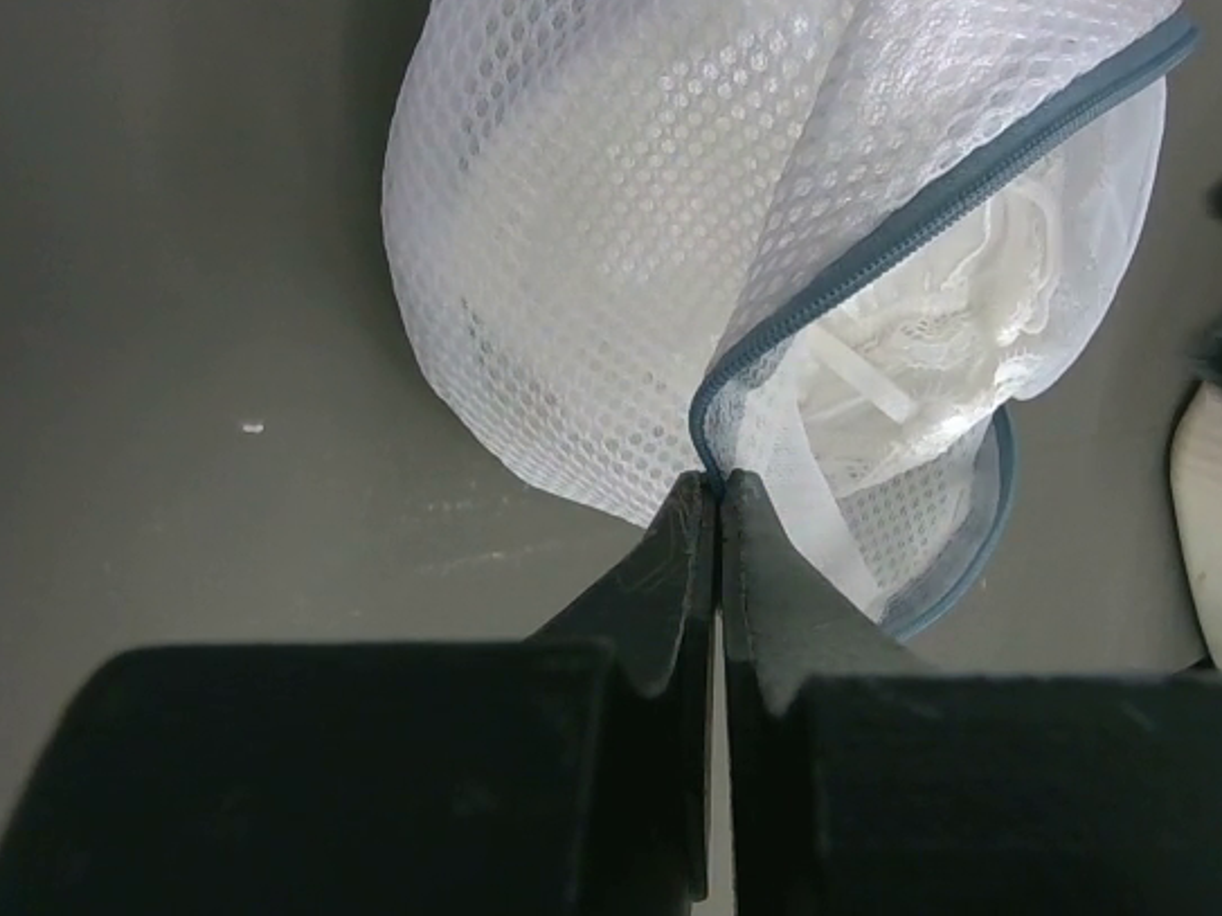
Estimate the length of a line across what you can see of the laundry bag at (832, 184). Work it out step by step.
Physical span ≈ 15.3 cm
Endpoints: (429, 24), (1112, 296)
Span in the image = √((1112 - 429)² + (296 - 24)²) = 735 px
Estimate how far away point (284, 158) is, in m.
0.175
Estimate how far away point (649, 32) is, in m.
0.137
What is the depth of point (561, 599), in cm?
24.5
